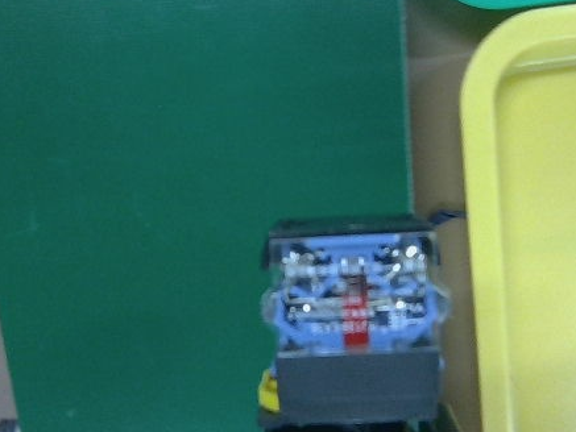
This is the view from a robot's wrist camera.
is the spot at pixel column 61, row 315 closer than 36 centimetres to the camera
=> Yep.
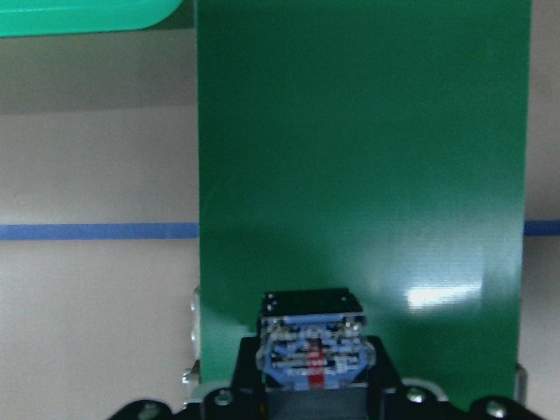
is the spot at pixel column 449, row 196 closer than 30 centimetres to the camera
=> Yep.
